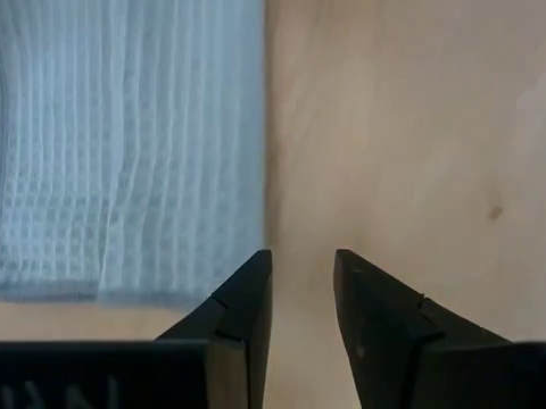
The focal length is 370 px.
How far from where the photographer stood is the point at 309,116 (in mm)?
162

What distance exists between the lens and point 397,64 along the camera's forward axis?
15.5 cm

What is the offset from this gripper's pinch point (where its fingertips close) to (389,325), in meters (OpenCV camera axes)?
(0.013, 0.001, -0.045)

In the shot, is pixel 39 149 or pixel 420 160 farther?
pixel 39 149

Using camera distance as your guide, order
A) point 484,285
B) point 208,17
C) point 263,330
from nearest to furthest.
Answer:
point 263,330 → point 484,285 → point 208,17

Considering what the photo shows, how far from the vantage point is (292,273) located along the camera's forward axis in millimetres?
159

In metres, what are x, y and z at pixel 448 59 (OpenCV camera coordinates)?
(0.071, -0.059, 0.151)

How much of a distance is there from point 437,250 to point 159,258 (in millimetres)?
119

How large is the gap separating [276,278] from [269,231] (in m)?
0.02

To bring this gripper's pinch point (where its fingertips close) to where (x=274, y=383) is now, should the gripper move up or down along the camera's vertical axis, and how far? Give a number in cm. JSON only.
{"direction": "down", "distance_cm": 5.7}

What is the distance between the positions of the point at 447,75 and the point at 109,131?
0.15 meters

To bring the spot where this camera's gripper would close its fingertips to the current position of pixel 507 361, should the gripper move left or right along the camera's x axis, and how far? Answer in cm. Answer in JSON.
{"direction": "right", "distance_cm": 1.7}

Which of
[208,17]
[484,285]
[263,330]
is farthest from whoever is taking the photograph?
[208,17]

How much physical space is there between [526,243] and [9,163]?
0.24m

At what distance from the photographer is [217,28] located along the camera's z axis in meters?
0.17

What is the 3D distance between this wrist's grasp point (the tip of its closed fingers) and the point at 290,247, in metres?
0.05

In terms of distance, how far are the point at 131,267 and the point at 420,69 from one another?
0.15 metres

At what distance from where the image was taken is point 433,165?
0.15 metres

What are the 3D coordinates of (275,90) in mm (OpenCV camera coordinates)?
(1, -51, 165)

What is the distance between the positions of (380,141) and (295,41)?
0.06 m

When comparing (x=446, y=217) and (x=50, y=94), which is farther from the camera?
(x=50, y=94)

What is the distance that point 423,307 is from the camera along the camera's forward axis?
7.2cm

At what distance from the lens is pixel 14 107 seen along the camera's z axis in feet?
0.60

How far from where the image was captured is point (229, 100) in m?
0.17

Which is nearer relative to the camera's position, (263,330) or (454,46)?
(263,330)

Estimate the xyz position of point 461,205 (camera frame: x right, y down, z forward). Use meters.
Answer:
(0.074, 0.000, 0.147)

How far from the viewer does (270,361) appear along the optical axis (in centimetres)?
15.9
